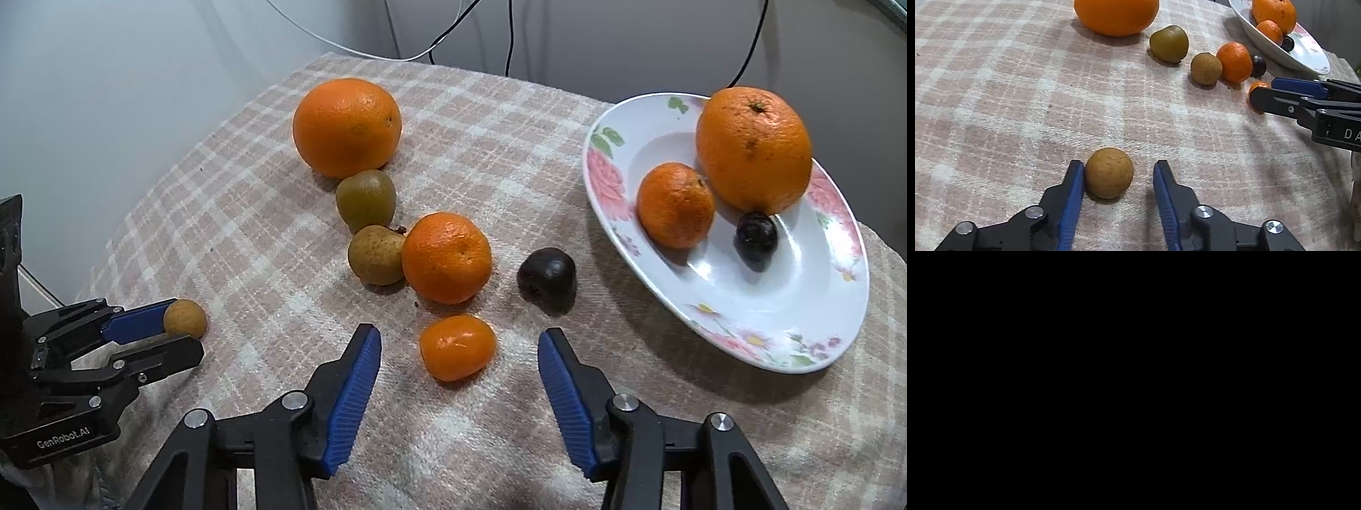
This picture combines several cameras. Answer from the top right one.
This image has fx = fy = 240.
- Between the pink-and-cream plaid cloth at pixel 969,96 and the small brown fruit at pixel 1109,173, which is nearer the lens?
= small brown fruit
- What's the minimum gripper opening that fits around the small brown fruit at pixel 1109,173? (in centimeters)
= 2.4
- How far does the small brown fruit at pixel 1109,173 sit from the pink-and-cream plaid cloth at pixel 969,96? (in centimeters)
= 10.8
